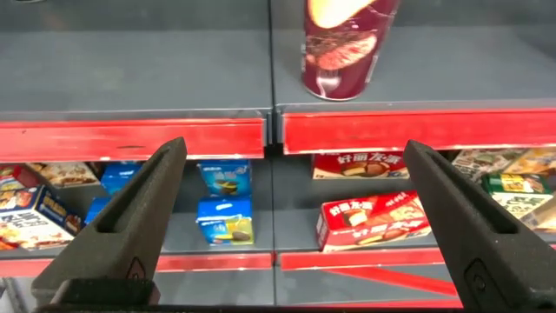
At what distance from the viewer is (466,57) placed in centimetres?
29.1

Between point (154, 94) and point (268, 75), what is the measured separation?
0.369 feet

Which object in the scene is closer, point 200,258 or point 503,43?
point 503,43

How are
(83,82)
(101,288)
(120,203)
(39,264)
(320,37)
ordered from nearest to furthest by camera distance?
(101,288) → (120,203) → (320,37) → (83,82) → (39,264)

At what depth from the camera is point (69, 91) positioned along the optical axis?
0.27 meters

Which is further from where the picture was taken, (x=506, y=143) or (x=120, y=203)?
(x=506, y=143)

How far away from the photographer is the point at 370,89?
0.27 metres

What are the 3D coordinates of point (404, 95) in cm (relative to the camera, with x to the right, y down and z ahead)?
(11.8, -5.7, 26.1)

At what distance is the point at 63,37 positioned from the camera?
0.33 m

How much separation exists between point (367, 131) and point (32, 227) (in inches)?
23.30

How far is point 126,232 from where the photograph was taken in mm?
76

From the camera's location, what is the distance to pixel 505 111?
0.848 feet

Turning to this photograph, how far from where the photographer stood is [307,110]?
0.26 metres

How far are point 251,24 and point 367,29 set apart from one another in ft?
0.58

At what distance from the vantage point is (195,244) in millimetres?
565

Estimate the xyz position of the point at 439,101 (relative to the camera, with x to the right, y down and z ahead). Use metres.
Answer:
(0.148, -0.051, 0.256)

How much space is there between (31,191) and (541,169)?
39.49 inches

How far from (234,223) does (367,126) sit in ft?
1.05

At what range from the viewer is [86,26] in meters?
0.34

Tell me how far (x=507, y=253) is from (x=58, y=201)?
2.121 feet

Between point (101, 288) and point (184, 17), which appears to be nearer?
point (101, 288)

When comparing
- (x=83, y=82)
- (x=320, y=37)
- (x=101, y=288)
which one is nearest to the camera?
(x=101, y=288)

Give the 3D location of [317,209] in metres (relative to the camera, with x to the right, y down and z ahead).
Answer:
(0.090, 0.116, 0.620)
